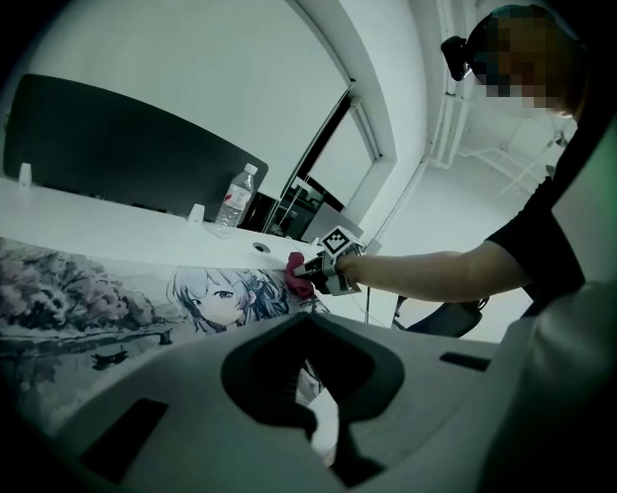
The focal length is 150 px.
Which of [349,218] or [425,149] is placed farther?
[425,149]

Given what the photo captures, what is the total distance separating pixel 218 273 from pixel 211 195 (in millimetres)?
247

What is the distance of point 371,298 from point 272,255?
19.47 inches

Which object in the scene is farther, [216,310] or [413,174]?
[413,174]

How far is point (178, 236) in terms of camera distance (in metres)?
0.297

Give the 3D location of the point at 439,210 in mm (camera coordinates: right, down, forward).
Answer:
(2155, -585, 1961)

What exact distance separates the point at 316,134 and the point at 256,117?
36.3 cm

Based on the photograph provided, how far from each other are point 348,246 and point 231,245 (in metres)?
0.326

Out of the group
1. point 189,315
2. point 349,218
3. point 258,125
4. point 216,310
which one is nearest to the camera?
point 189,315

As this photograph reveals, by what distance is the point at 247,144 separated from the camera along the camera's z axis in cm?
52.1

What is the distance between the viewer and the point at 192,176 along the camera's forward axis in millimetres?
314

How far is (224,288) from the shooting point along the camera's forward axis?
0.869ft

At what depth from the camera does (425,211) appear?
6.830ft

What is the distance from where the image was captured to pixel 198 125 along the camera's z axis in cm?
35.9

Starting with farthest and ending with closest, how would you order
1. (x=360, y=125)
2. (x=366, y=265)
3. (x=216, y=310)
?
(x=360, y=125) → (x=366, y=265) → (x=216, y=310)

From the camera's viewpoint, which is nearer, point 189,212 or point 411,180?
point 189,212

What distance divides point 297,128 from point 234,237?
1.994 ft

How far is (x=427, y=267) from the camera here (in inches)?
9.12

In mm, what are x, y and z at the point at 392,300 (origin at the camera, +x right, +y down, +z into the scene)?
(508, 329, 809)

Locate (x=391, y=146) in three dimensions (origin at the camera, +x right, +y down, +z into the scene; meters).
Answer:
(0.738, -0.889, 1.068)

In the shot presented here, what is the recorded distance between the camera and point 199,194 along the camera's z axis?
35.5 centimetres

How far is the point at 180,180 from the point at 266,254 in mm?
335

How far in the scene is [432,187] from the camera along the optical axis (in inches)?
79.61
